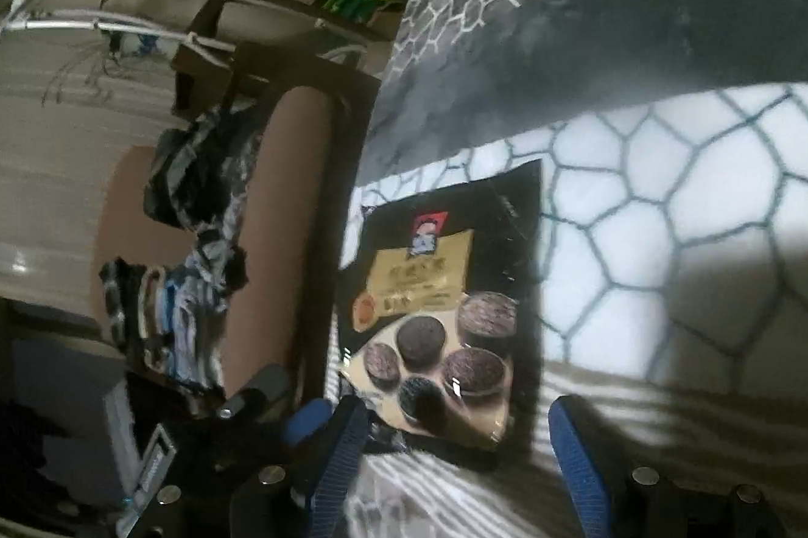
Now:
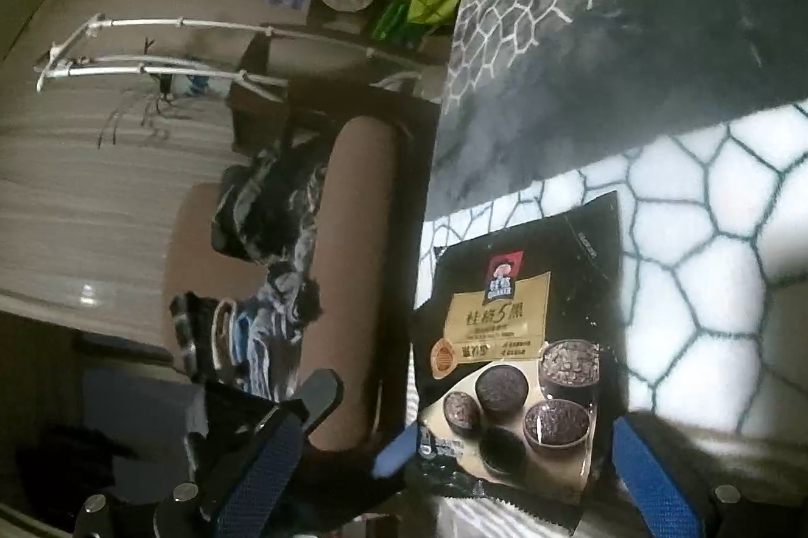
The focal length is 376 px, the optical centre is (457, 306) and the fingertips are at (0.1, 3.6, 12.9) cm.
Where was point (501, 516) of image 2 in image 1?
[419, 471]
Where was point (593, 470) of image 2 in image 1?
[509, 418]
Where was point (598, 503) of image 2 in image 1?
[514, 451]
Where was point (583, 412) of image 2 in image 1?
[498, 361]
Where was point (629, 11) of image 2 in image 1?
[574, 0]
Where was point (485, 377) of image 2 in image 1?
[405, 327]
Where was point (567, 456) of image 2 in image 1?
[483, 403]
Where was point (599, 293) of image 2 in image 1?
[517, 250]
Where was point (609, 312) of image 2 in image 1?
[526, 268]
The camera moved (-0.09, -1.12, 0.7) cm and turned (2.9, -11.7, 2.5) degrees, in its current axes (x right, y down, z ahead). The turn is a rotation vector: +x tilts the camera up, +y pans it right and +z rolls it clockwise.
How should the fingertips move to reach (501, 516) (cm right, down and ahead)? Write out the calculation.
Same point in image 1: (419, 471)
Lens distortion: too large to triangulate
Depth by eye ≈ 15.8 cm
Right of the camera ≈ 2.1 cm
Down from the camera ≈ 10.0 cm
Offset = (right, down, depth) - fingertips = (2.1, 10.0, 15.8) - (0.1, 3.6, 12.9) = (2.0, 6.4, 2.9) cm
Would the fingertips close on that exact spot? no
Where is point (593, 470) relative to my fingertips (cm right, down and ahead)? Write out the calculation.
Same point in image 1: (509, 418)
Lens distortion: too large to triangulate
Depth by eye ≈ 11.2 cm
Right of the camera ≈ 4.6 cm
Down from the camera ≈ 5.5 cm
Offset = (right, down, depth) - fingertips = (4.6, 5.5, 11.2) - (0.1, 3.6, 12.9) = (4.5, 1.9, -1.7) cm
Would the fingertips close on that exact spot? maybe
